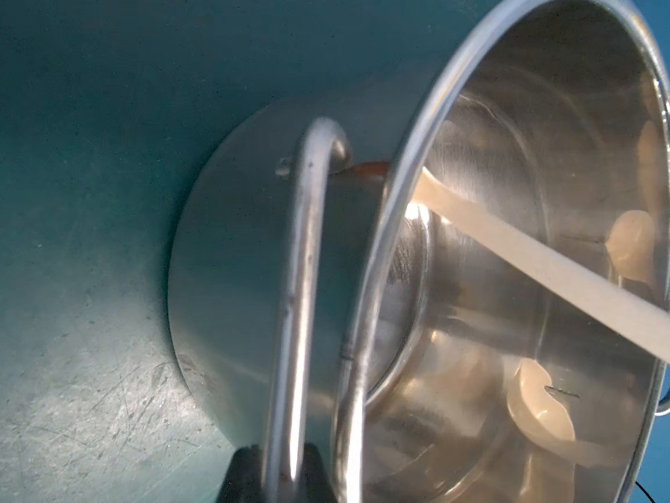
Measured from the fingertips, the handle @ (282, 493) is 0.022 meters away.
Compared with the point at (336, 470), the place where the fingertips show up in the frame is higher.
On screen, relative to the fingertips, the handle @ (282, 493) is lower.
